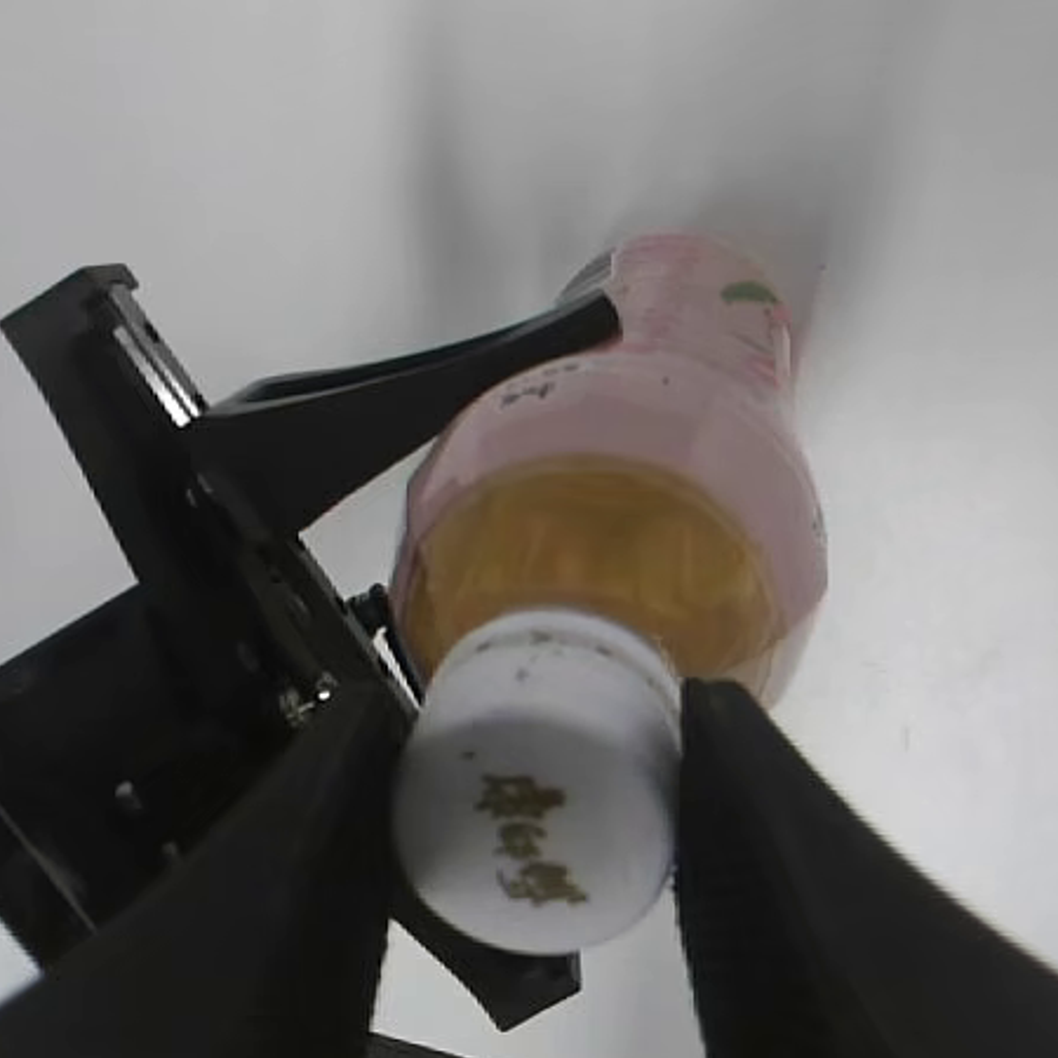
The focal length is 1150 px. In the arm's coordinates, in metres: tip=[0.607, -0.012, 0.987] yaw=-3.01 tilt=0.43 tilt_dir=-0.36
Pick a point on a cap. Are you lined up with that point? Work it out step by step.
Cap: at (537, 812)
Going straight down, the gripper lands at: (542, 763)
Gap right in the image ≈ 0.004 m
Gap up in the image ≈ -0.001 m
Image right, in the arm's axes = (cos(yaw), sin(yaw)) = (cos(-3.01), sin(-3.01)) = (-0.991, -0.131)
Image up, in the arm's axes = (-sin(yaw), cos(yaw)) = (0.131, -0.991)
Move = gap right × image right + gap up × image up = 0.004 × (-0.991, -0.131) + (-0.001) × (0.131, -0.991) = (-0.004, 0.000) m
New position = tip + move = (0.607, -0.012) + (-0.004, 0.000) = (0.603, -0.012) m
Length of the move = √((-0.004)² + 0.000²) = 0.004 m
Lined up (within 0.02 m)? 0.004 < 0.02, so yes
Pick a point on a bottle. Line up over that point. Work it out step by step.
Bottle: at (619, 504)
Going straight down, the gripper lands at: (542, 763)
Gap right in the image ≈ 0.000 m
Gap up in the image ≈ 0.022 m
Image right, in the arm's axes = (cos(yaw), sin(yaw)) = (cos(-3.01), sin(-3.01)) = (-0.991, -0.131)
Image up, in the arm's axes = (-sin(yaw), cos(yaw)) = (0.131, -0.991)
Move = gap right × image right + gap up × image up = 0.000 × (-0.991, -0.131) + 0.022 × (0.131, -0.991) = (0.003, -0.022) m
New position = tip + move = (0.607, -0.012) + (0.003, -0.022) = (0.610, -0.034) m
Length of the move = √(0.003² + (-0.022)²) = 0.022 m
Already lined up (within 0.02 m)? 0.022 ≥ 0.02, so no
